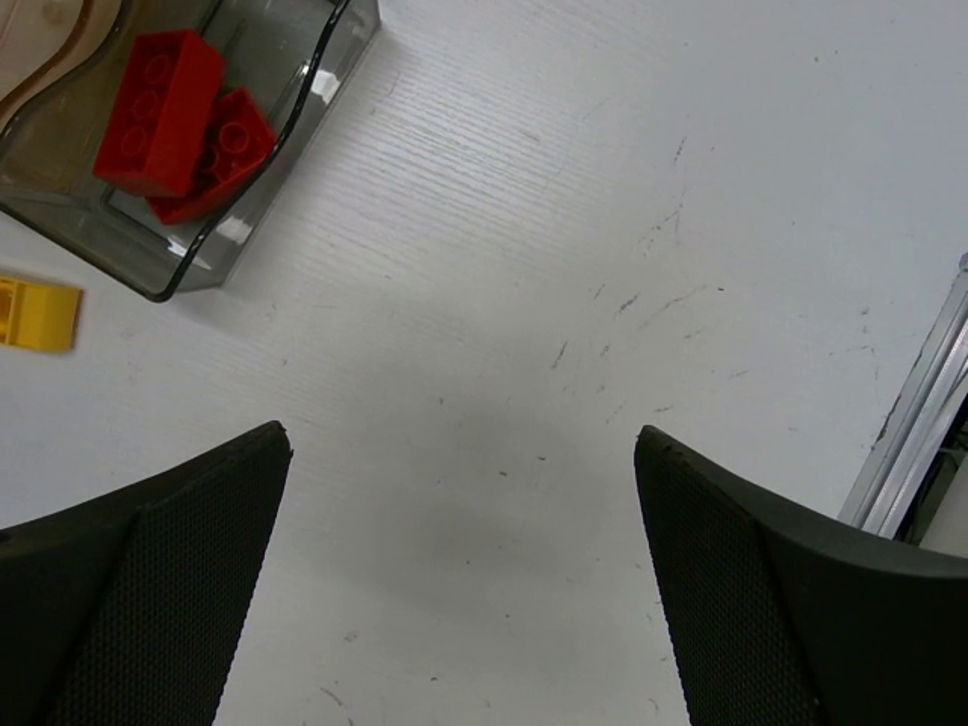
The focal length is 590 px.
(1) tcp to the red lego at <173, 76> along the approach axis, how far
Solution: 15.3 centimeters more.
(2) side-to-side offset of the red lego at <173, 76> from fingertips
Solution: Should be 11.7 centimeters to the left.
